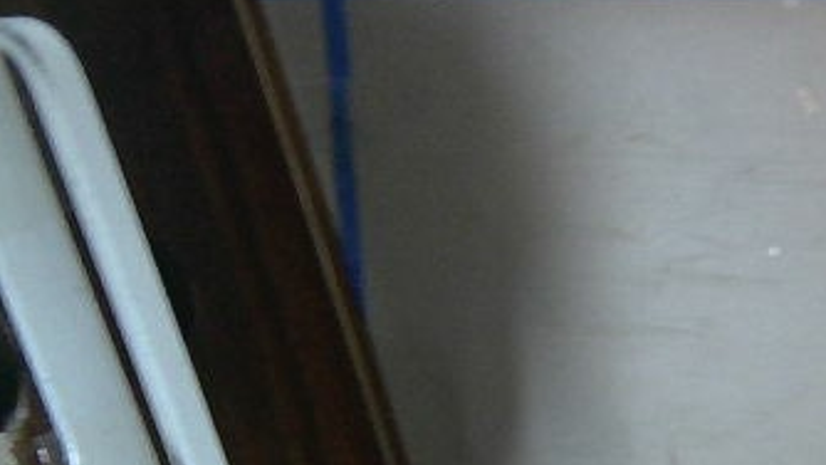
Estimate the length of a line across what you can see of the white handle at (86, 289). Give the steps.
Real size ≈ 4.1 cm
Opposite edges: (10, 319), (151, 264)
Size in the image = √((151 - 10)² + (319 - 264)²) = 151 px
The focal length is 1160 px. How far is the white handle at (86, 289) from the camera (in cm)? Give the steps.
Depth = focal length × real size / size in the image = 1160 × 4.1 / 151 = 31.5 cm
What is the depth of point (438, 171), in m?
0.443
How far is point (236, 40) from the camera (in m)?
0.424
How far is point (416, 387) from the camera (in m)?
0.476
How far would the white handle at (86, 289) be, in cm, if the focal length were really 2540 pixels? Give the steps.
Depth = focal length × real size / size in the image = 2540 × 4.1 / 151 = 69.0 cm
